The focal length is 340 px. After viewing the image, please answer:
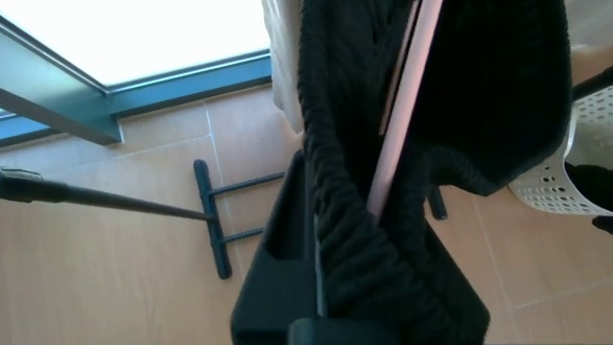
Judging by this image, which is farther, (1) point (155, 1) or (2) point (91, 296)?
(2) point (91, 296)

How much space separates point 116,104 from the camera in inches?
44.44

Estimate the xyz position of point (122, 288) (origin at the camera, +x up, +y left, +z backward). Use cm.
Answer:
(-36.0, 57.2, -106.5)

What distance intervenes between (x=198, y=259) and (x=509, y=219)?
1.044m

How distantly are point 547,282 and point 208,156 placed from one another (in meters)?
1.216

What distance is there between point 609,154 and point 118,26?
1531 millimetres

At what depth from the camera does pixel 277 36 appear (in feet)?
2.033

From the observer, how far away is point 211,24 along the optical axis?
0.973m

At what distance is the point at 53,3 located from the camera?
75.7 cm

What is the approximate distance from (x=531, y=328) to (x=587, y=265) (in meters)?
0.298

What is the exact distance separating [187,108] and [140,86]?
0.162 metres

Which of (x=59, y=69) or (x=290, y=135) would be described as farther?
(x=290, y=135)

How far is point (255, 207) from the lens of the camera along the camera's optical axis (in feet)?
3.697

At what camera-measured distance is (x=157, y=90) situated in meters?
1.140

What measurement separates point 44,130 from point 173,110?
0.404 metres

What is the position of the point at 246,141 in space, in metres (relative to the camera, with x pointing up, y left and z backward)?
(0.105, 0.202, -1.165)

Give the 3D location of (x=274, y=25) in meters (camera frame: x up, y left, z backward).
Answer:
(0.261, 0.058, -0.606)

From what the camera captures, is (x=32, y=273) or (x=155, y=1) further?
(x=32, y=273)

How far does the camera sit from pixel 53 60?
89.3cm

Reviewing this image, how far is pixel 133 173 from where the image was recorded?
113.8cm

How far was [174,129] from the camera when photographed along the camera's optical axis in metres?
1.171
